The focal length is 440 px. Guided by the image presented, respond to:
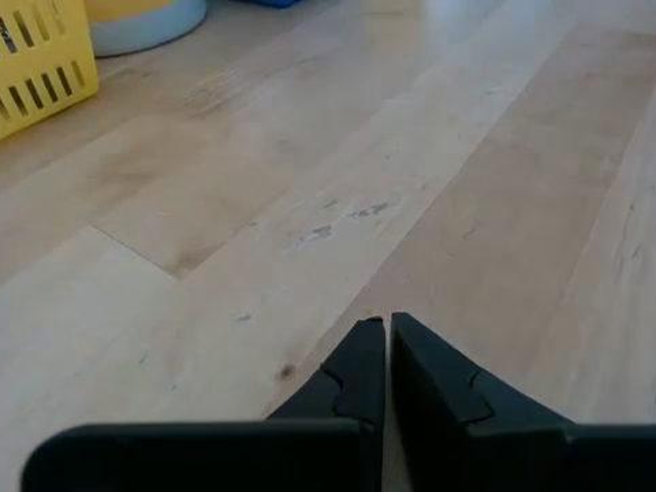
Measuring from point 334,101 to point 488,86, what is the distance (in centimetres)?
7.2

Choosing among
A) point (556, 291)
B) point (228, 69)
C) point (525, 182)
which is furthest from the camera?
point (228, 69)

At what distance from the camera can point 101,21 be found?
0.777ft

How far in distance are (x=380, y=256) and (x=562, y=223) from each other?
62 millimetres

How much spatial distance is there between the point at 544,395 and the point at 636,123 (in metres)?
0.13

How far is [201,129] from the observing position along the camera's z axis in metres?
0.19

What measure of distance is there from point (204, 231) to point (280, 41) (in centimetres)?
15.4

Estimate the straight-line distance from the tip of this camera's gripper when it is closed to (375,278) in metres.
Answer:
0.03

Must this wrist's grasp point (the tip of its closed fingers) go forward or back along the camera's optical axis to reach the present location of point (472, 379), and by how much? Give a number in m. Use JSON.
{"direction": "back", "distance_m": 0.039}

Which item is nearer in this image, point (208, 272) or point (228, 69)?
point (208, 272)

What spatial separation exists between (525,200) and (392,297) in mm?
63

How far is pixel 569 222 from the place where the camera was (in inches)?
5.61

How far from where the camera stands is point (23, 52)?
0.18m

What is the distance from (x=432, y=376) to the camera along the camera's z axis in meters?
0.07

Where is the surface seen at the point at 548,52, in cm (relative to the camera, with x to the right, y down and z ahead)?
(11.4, -10.0, 22.4)

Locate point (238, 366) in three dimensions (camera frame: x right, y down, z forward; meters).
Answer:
(-0.023, 0.031, 0.115)

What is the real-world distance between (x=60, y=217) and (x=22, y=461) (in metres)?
0.09

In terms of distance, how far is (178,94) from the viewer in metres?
0.22

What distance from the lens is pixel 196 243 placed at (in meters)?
0.15

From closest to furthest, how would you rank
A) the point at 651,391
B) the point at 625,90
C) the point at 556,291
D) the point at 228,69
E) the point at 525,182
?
the point at 651,391 < the point at 556,291 < the point at 525,182 < the point at 625,90 < the point at 228,69

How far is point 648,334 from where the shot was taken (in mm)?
114

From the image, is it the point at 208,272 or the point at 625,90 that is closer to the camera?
the point at 208,272

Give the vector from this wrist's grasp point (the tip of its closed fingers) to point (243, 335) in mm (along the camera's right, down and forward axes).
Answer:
(-36, 4, 12)

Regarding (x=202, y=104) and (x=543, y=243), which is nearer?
(x=543, y=243)

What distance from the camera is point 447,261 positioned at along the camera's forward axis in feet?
0.44

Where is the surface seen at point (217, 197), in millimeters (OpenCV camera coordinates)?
(-40, -18, 162)

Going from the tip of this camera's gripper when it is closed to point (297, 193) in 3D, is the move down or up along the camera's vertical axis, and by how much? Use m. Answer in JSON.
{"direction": "up", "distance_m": 0.039}
